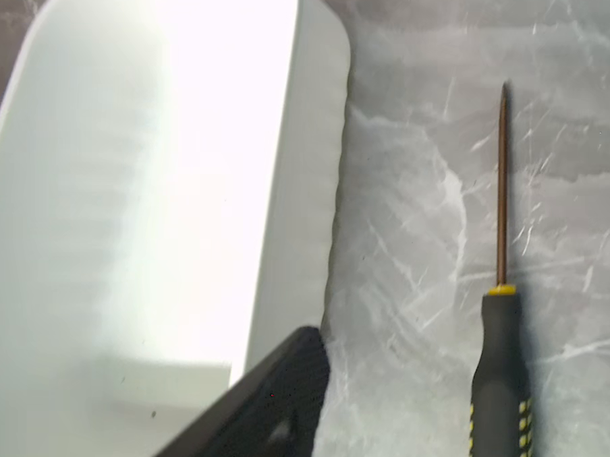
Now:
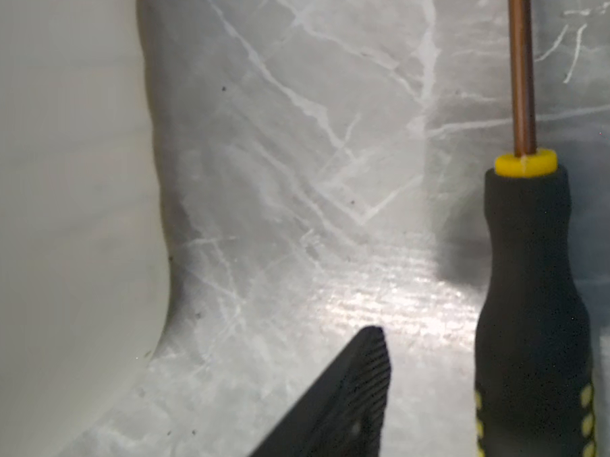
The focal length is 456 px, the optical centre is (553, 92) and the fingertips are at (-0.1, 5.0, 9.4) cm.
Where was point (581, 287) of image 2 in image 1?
[528, 365]
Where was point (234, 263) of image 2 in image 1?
[349, 357]
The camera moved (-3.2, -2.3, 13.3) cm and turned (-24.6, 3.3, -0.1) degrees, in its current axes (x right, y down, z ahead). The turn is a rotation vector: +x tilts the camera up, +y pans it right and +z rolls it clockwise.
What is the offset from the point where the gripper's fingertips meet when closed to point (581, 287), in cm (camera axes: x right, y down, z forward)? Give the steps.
In image 1: (528, 365)
Lens distortion: small, but non-square pixels can throw off triangulation
Depth ≈ 11.0 cm
Right of the camera ≈ 0.7 cm
Down from the camera ≈ 4.4 cm
Offset = (right, down, depth) − fingertips = (0.7, 4.4, 11.0) − (-0.1, 5.0, 9.4) = (0.8, -0.6, 1.6) cm
Is that point where the fingertips would close? no
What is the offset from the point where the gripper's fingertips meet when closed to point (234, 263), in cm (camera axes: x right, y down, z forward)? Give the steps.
In image 1: (349, 357)
Lens distortion: small, but non-square pixels can throw off triangulation
Depth ≈ 12.0 cm
Right of the camera ≈ -8.4 cm
Down from the camera ≈ 4.2 cm
Offset = (right, down, depth) − fingertips = (-8.4, 4.2, 12.0) − (-0.1, 5.0, 9.4) = (-8.3, -0.8, 2.6) cm
Is that point where the fingertips would close? no
